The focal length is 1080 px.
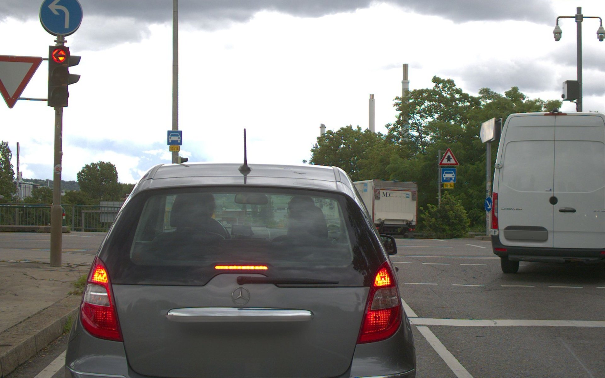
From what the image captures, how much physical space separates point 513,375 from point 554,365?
577mm

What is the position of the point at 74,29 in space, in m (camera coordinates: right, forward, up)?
(-3.20, 15.31, 2.19)

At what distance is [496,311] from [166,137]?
31.9m

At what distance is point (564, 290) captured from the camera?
15403 mm

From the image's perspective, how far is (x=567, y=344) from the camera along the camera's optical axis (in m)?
10.0

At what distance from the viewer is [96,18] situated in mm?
15634

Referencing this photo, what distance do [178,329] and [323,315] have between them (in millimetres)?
685

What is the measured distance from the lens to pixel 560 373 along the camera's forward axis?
8503 millimetres

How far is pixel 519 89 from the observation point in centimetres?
6084

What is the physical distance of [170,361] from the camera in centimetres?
508

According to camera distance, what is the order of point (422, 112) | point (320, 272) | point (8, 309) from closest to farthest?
point (320, 272) → point (8, 309) → point (422, 112)

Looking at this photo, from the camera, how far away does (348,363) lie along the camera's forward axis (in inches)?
200

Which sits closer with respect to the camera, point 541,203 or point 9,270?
point 9,270

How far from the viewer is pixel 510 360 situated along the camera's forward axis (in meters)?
9.09

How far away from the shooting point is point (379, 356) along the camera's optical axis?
200 inches

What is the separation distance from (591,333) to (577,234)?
5252 millimetres

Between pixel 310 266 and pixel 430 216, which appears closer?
pixel 310 266

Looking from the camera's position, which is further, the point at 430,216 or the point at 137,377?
the point at 430,216

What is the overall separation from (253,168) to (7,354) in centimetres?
289

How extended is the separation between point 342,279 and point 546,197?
11.3 metres

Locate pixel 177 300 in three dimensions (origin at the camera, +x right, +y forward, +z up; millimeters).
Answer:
(-578, 5073, -538)

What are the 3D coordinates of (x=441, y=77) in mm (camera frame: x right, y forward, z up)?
(9863, 75295, 7422)

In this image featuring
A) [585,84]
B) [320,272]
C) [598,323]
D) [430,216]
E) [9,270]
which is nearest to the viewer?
[320,272]
